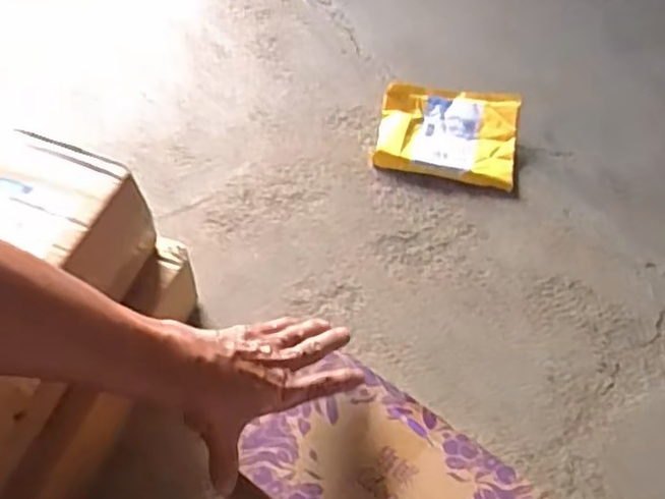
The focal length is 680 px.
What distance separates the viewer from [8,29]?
1.01 m

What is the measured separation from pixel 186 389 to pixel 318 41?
0.68 m

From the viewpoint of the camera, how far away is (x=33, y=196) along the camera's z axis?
0.53 meters

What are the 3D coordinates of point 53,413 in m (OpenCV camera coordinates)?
(-0.214, 0.126, 0.523)

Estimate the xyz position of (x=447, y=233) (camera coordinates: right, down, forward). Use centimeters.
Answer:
(13.4, -1.8, 79.5)

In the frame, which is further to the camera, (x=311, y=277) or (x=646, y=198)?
(x=646, y=198)

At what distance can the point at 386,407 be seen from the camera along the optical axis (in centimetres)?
62.0

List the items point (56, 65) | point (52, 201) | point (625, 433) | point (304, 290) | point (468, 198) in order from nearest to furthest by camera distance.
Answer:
point (52, 201), point (625, 433), point (304, 290), point (468, 198), point (56, 65)

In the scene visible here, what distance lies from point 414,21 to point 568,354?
553 mm

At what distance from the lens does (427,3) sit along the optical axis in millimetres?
1032

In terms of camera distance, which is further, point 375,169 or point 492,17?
point 492,17

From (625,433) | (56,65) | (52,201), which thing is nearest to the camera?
(52,201)

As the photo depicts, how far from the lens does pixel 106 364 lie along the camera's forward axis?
39.0 centimetres

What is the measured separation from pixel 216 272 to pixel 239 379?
0.28 metres

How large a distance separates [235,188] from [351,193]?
0.460 feet

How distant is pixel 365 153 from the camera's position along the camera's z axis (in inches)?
33.91

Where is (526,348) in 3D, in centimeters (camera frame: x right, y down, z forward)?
(20.2, 10.3, 71.2)

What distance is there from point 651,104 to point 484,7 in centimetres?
27.3

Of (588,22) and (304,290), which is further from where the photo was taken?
(588,22)

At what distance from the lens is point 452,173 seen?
839mm

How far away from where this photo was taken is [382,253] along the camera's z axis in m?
0.78

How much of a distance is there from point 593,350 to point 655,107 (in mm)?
395

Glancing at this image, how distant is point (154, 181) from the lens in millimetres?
828
